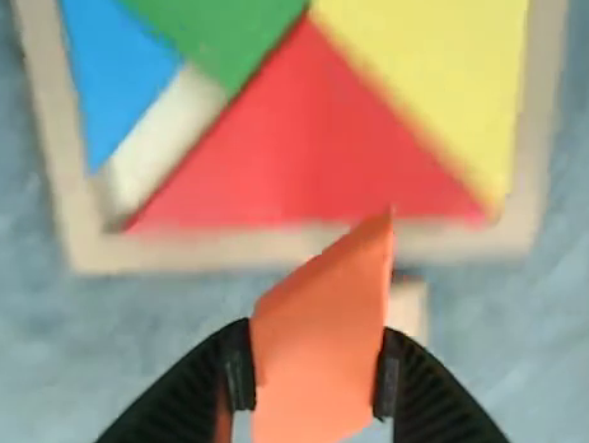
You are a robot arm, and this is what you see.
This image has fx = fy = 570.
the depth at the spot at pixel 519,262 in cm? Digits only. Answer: 15.8
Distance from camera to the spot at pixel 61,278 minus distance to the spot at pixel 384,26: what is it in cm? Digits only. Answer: 3.3
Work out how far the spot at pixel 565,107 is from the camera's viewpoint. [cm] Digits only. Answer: 14.1
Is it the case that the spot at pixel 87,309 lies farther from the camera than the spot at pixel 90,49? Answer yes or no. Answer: Yes.
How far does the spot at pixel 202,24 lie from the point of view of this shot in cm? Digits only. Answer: 12.6
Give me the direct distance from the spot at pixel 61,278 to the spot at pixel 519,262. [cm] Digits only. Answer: 12.6
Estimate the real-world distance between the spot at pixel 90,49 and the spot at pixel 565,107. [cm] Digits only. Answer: 11.3
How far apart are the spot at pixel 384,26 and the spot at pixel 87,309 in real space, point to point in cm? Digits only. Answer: 10.9
